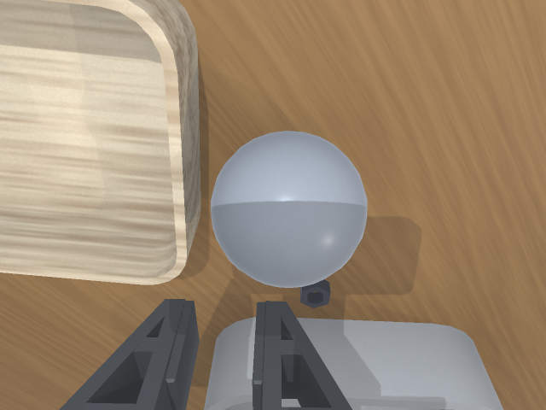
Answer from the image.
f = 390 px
What's the range from the camera to the tray at pixel (98, 139)? A rough figure will do. Reply in plain English.
Answer:
I'd estimate 14 cm.
What's the range from the camera to the nut at pixel (316, 296)? A rough figure will do. Reply in plain English.
Answer:
I'd estimate 18 cm.
What's the range from the camera to the surface at (102, 86)? A rough figure will do. Reply in plain English.
Answer:
I'd estimate 13 cm.
